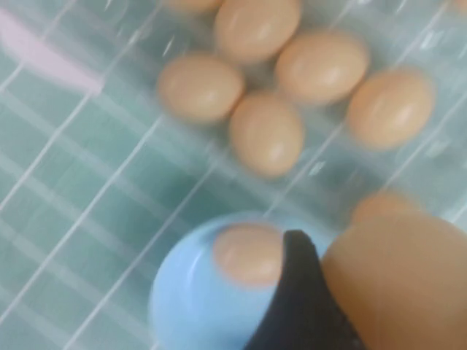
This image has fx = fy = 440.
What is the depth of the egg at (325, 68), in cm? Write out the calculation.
True size: about 4.6 cm
Endpoints: (285, 48), (357, 84)
Size in pixels = sqrt((357 - 285)^2 + (84 - 48)^2) = 80 px
Distance = focal length * true size / size in pixels = 440 * 4.6 / 80 = 25.3 cm
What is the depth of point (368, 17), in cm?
28.5
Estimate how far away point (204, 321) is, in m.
0.301
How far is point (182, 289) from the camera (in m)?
0.295
